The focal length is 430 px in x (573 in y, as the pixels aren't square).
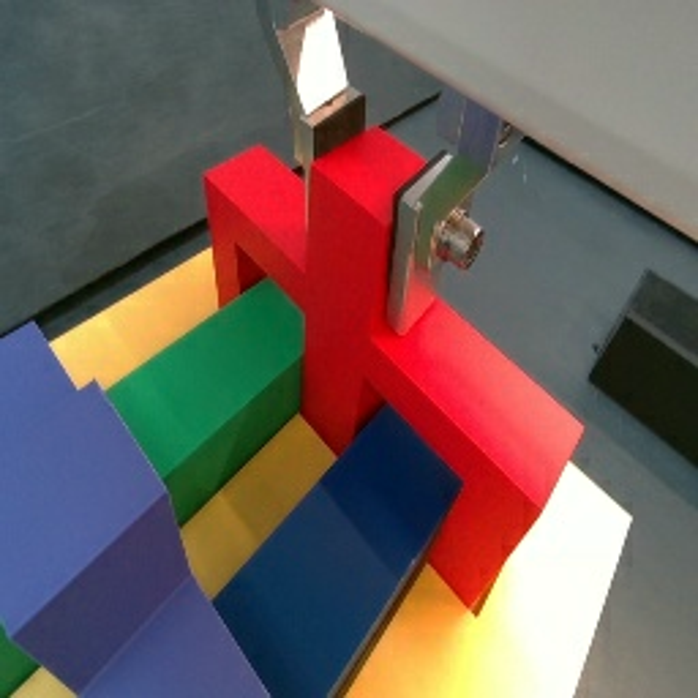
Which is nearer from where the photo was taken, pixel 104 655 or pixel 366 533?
pixel 104 655

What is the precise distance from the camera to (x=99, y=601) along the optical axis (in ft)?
0.277

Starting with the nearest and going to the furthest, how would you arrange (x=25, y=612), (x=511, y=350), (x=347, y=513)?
(x=25, y=612) < (x=347, y=513) < (x=511, y=350)

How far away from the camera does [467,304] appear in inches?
13.31

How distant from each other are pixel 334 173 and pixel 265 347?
0.069 m

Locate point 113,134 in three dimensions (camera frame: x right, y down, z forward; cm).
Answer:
(-15.8, -11.3, 29.3)

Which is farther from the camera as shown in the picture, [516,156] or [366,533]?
[516,156]

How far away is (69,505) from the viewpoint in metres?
0.082

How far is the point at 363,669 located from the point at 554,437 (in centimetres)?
8.5

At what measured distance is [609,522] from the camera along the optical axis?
0.186 m

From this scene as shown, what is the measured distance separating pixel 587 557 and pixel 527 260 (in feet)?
0.815

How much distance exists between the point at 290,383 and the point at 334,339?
3.2 cm

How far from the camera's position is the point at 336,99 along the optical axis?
130 millimetres

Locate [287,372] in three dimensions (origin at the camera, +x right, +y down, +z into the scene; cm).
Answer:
(-2.1, 0.6, 17.3)

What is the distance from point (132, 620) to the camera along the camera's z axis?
0.321 feet

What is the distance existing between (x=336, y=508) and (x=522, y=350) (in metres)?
0.226

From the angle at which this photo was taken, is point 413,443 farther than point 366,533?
Yes

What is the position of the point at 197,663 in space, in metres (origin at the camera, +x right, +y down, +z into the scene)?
(-0.034, 0.056, 0.100)

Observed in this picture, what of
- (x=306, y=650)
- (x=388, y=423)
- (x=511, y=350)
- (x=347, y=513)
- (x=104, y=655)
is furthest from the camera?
(x=511, y=350)

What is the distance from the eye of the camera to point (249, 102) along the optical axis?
36.2 cm

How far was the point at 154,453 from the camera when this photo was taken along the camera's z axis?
145 millimetres

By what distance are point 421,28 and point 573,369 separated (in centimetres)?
29.2

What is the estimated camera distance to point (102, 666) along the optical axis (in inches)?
3.81
